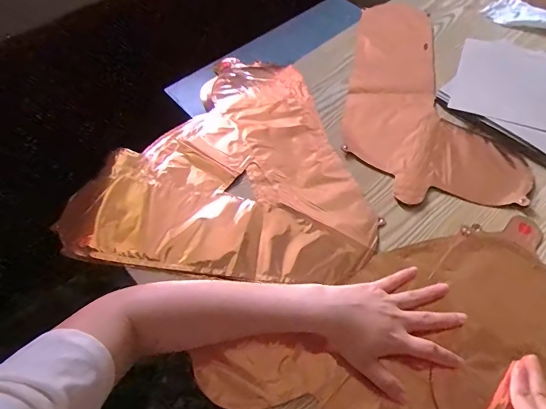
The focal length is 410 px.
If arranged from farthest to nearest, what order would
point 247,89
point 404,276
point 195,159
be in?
1. point 247,89
2. point 195,159
3. point 404,276

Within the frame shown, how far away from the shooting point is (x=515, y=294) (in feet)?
1.52

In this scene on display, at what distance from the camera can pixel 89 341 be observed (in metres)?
0.34

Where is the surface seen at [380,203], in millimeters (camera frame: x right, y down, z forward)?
(140, -2, 531)

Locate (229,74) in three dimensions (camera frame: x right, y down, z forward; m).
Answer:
(-0.075, -0.224, 0.706)

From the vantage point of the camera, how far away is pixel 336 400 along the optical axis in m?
0.41

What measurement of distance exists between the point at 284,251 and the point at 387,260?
0.406ft

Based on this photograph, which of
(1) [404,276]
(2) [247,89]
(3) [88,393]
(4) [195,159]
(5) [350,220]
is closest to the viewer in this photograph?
(3) [88,393]

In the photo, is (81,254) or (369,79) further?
(369,79)

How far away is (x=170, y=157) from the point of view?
0.58 m

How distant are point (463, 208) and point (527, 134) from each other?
152mm

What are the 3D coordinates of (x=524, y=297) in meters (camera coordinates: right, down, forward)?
(0.284, 0.105, 0.462)

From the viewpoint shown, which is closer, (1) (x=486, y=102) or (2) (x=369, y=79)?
(1) (x=486, y=102)

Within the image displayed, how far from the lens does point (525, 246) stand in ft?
1.61

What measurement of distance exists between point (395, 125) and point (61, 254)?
0.49 m

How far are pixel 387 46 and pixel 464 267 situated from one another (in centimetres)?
40.5

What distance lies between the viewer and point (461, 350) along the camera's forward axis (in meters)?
0.43

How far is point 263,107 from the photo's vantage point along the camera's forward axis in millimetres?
633

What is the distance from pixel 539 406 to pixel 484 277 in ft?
0.47

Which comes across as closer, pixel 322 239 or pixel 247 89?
pixel 322 239

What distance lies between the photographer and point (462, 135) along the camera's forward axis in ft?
1.93

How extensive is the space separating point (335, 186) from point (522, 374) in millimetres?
290

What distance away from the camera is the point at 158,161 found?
57.4 centimetres
